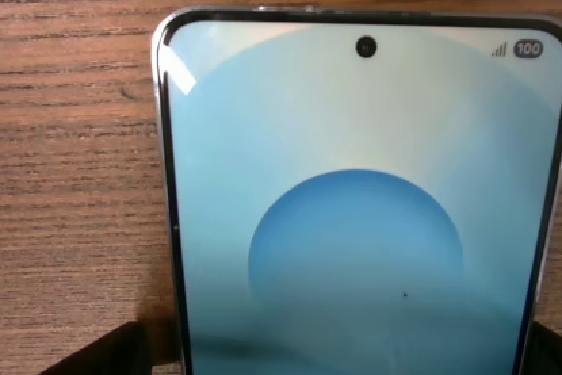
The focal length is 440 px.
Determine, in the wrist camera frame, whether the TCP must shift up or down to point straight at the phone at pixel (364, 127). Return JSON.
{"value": "up"}

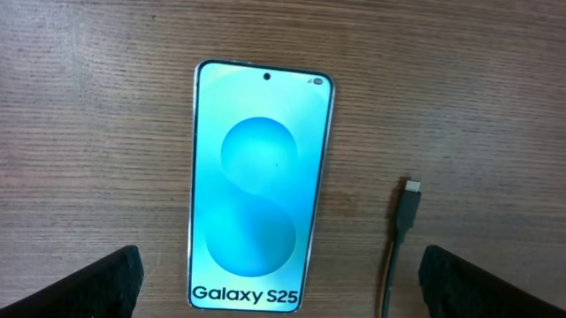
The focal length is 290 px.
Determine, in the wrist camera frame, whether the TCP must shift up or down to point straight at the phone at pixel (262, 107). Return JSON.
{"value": "up"}

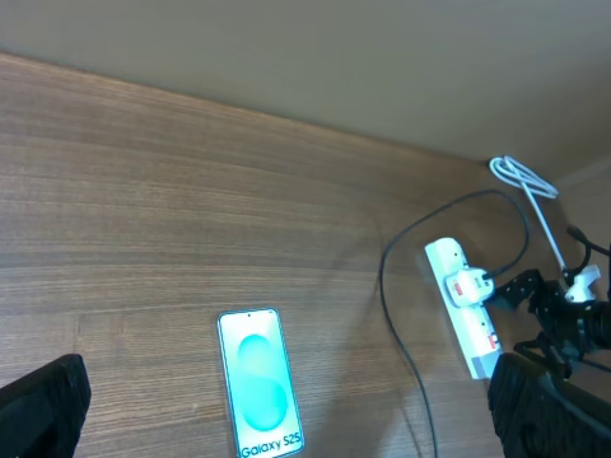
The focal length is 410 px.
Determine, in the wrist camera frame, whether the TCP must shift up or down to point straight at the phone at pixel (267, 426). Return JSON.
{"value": "down"}

